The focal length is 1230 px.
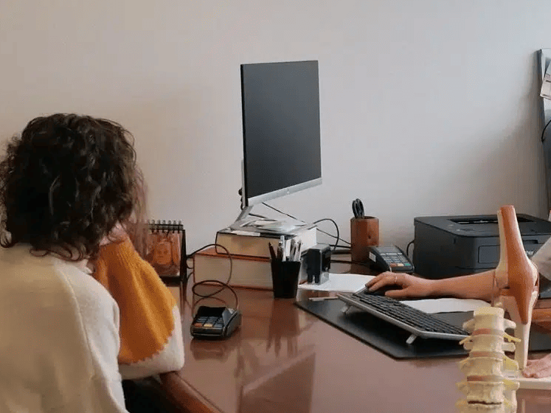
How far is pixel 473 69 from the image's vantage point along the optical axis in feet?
12.4

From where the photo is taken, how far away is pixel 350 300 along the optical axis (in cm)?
280

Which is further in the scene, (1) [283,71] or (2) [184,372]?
(1) [283,71]

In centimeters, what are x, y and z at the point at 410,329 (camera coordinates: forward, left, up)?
(245, -27, -25)

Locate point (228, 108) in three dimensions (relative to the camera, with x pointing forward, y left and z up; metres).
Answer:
(3.54, 0.13, 0.27)

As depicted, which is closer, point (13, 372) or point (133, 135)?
point (13, 372)

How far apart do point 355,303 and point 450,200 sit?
1129 millimetres

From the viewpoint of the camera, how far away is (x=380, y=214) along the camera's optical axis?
3731mm

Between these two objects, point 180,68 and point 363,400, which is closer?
point 363,400

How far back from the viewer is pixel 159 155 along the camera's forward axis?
3508 millimetres

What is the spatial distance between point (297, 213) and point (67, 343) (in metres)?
1.72

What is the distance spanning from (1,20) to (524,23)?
1.55 metres

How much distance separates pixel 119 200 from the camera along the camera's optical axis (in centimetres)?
216

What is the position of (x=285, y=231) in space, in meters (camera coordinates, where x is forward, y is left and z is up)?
(3.11, -0.02, -0.06)

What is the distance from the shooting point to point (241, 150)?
3568 millimetres

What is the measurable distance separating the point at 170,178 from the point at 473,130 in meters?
0.96

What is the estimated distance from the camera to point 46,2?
11.1 feet

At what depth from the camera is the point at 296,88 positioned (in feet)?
10.9

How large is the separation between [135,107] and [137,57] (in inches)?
5.4

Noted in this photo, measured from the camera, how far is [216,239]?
3125 millimetres

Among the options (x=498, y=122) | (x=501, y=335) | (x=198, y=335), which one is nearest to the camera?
(x=501, y=335)

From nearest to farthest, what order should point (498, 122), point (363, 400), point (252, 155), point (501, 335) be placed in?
point (501, 335), point (363, 400), point (252, 155), point (498, 122)

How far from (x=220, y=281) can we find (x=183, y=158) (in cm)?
53
